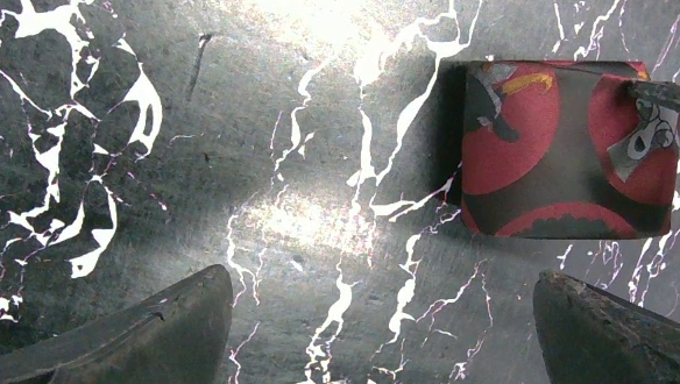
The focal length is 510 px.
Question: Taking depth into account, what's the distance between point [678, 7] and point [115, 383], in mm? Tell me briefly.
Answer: It's about 304 millimetres.

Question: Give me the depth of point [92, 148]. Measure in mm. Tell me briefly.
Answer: Roughly 184 millimetres.

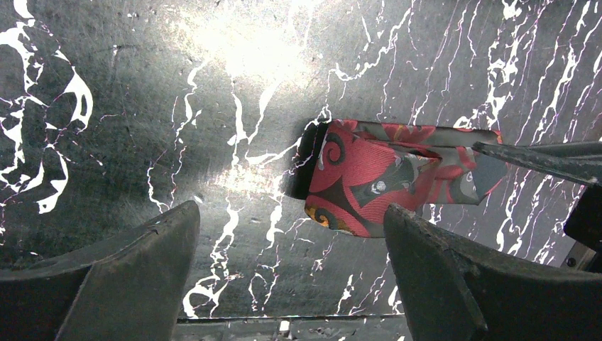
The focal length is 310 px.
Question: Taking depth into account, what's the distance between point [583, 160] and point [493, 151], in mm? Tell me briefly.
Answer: It's about 38 millimetres.

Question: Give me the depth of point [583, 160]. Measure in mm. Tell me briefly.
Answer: Roughly 152 millimetres.

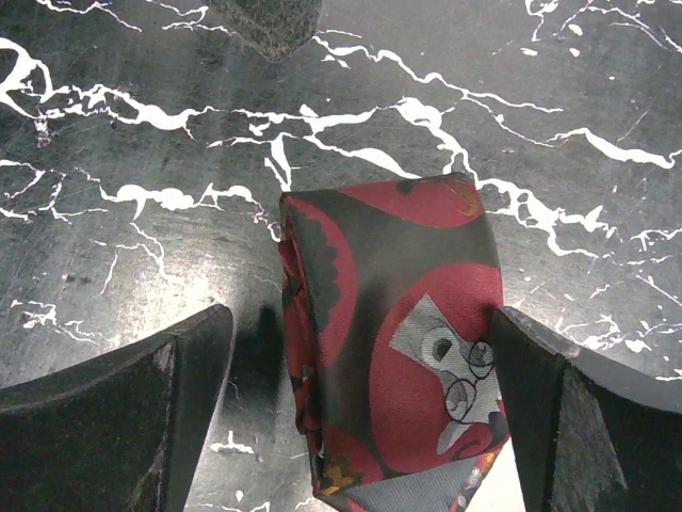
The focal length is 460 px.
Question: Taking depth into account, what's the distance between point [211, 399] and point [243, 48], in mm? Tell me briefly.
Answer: It's about 145 millimetres.

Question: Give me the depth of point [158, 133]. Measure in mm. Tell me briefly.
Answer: Roughly 196 millimetres.

